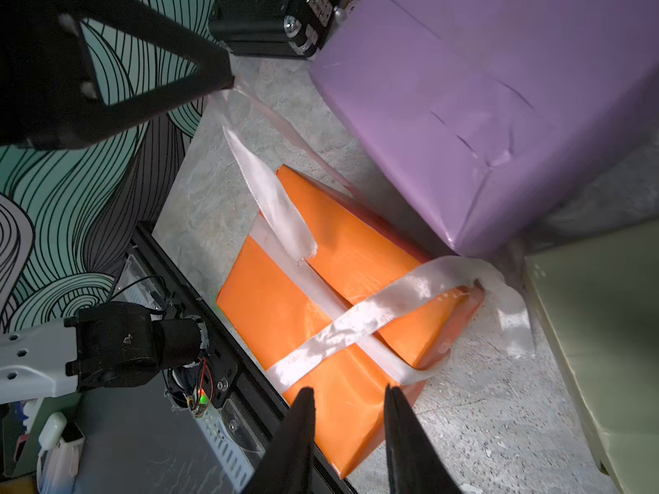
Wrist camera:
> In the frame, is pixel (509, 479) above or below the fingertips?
Below
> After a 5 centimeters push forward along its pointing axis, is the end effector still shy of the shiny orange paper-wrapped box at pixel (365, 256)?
Yes
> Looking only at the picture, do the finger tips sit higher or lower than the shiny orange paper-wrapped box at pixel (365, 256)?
Lower
